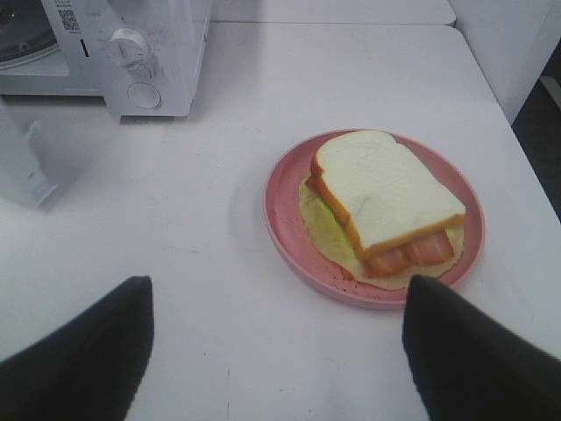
> If the robot must push one through a tight opening, which is the riskier choice, the round button located at column 143, row 94 or the sandwich located at column 379, row 215?
[1] the sandwich
[2] the round button
1
> Suppose the sandwich located at column 379, row 215 gets towed away from the round button located at column 143, row 94. Which side of the sandwich located at column 379, row 215 is at the front, left or right?
[1] right
[2] left
1
> Is it wrong to say that the round button located at column 143, row 94 sits left of the sandwich located at column 379, row 215 from the camera's point of view?
[1] no
[2] yes
1
> Is the arm less likely to bump nearby things while moving the white dial located at column 129, row 50 than while moving the sandwich located at column 379, row 215?
[1] no
[2] yes
2
> Would a small pan to the left move the white dial located at column 129, row 50 closer to the edge of the picture?
[1] no
[2] yes
1
